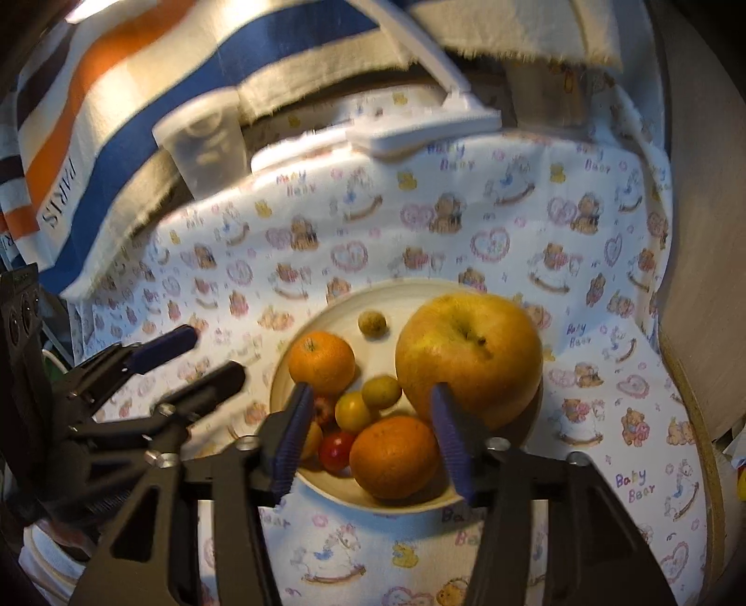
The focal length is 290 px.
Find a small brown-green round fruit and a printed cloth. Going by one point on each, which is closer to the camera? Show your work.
Small brown-green round fruit: at (382, 392), depth ≈ 16.4 cm
Printed cloth: at (563, 228), depth ≈ 20.1 cm
Comparison: 16.4 < 20.1
Closer to the camera: small brown-green round fruit
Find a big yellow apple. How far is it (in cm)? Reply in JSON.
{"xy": [478, 344], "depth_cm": 12.6}
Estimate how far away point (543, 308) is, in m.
0.230
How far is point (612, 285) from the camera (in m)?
0.211
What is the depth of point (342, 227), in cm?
24.8
